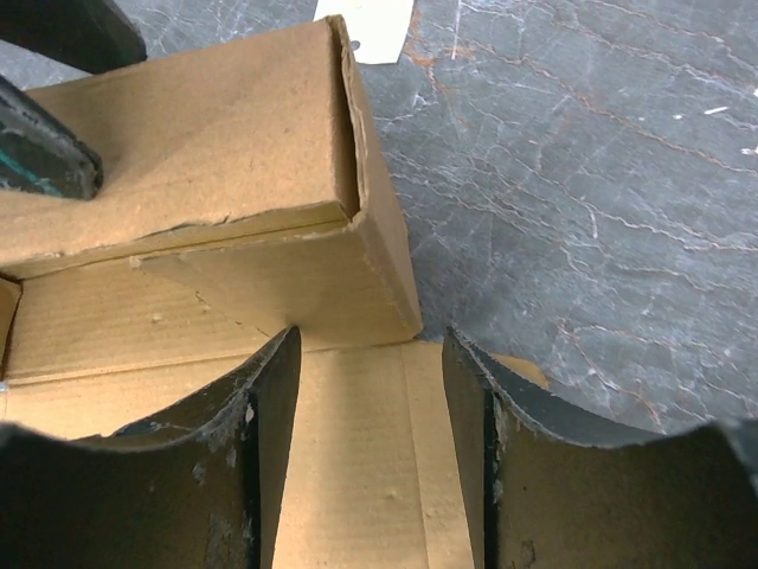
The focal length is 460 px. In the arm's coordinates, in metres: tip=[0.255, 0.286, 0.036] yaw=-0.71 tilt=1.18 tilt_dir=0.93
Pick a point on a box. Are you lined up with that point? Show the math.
Box: pixel (243, 219)
Going straight down, the gripper lands at: (372, 344)
Gap right in the image ≈ -0.011 m
Gap up in the image ≈ 0.011 m
Image right, in the arm's axes = (cos(yaw), sin(yaw)) = (cos(-0.71), sin(-0.71)) = (0.758, -0.652)
Image up, in the arm's axes = (-sin(yaw), cos(yaw)) = (0.652, 0.758)
Move = gap right × image right + gap up × image up = -0.011 × (0.758, -0.652) + 0.011 × (0.652, 0.758) = (-0.001, 0.016) m
Target = tip + move = (0.255, 0.286) + (-0.001, 0.016) = (0.254, 0.302) m
Length of the move = √((-0.001)² + 0.016²) = 0.016 m
Lined up (within 0.02 m)? 0.016 < 0.02, so yes
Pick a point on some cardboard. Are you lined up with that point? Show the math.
Cardboard: pixel (372, 491)
Going straight down, the gripper lands at: (372, 344)
Gap right in the image ≈ -0.004 m
Gap up in the image ≈ -0.048 m
Image right, in the arm's axes = (cos(yaw), sin(yaw)) = (cos(-0.71), sin(-0.71)) = (0.758, -0.652)
Image up, in the arm's axes = (-sin(yaw), cos(yaw)) = (0.652, 0.758)
Move = gap right × image right + gap up × image up = -0.004 × (0.758, -0.652) + (-0.048) × (0.652, 0.758) = (-0.034, -0.034) m
Target = tip + move = (0.255, 0.286) + (-0.034, -0.034) = (0.221, 0.252) m
Length of the move = √((-0.034)² + (-0.034)²) = 0.048 m
Lined up (within 0.02 m)? 0.048 ≥ 0.02, so no
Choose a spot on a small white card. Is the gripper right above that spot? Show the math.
Small white card: pixel (377, 23)
Going straight down, the gripper lands at: (372, 344)
Gap right in the image ≈ 0.002 m
Gap up in the image ≈ 0.147 m
Image right, in the arm's axes = (cos(yaw), sin(yaw)) = (cos(-0.71), sin(-0.71)) = (0.758, -0.652)
Image up, in the arm's axes = (-sin(yaw), cos(yaw)) = (0.652, 0.758)
Move = gap right × image right + gap up × image up = 0.002 × (0.758, -0.652) + 0.147 × (0.652, 0.758) = (0.097, 0.110) m
Target = tip + move = (0.255, 0.286) + (0.097, 0.110) = (0.352, 0.396) m
Length of the move = √(0.097² + 0.110²) = 0.147 m
Lined up (within 0.02 m)? 0.147 ≥ 0.02, so no
